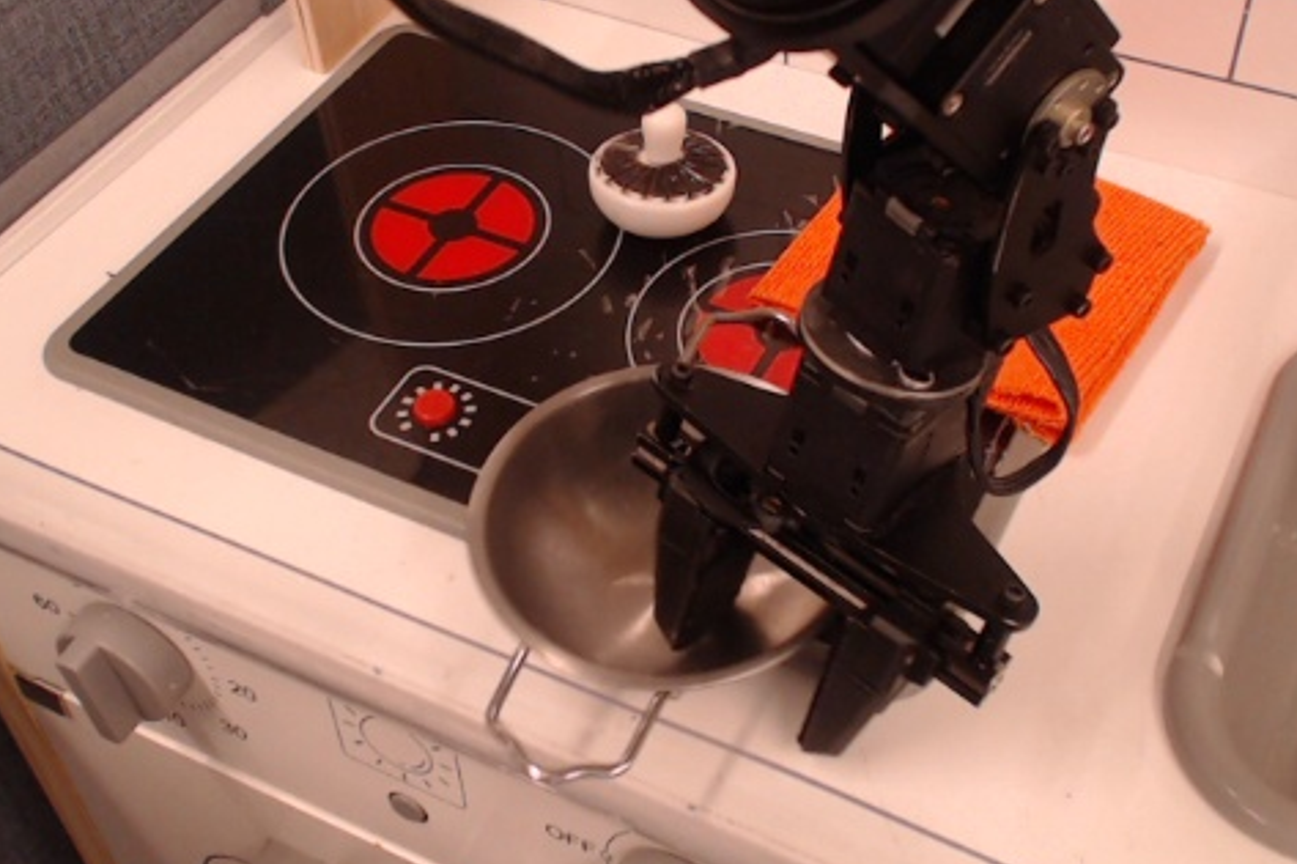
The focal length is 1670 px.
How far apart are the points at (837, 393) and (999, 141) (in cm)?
7.8
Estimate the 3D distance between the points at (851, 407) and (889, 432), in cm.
1.0
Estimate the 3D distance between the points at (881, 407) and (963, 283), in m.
0.035
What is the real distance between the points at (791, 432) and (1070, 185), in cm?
8.7
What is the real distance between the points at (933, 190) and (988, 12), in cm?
5.8
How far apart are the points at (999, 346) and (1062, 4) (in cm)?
8.0
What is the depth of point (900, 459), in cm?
35.3
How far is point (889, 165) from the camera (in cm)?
32.7
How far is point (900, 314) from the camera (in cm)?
32.8
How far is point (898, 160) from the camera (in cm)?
32.9
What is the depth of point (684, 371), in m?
0.389
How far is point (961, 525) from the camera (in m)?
0.371
